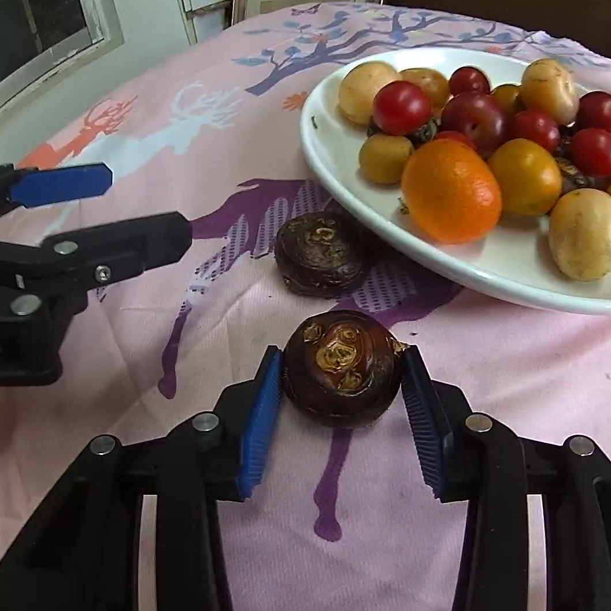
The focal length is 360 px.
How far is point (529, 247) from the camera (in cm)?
15.8
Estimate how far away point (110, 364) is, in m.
0.14
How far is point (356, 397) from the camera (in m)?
0.10
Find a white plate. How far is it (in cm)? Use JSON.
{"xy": [510, 264], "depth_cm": 15.1}
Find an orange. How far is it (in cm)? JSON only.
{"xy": [452, 196], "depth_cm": 13.2}
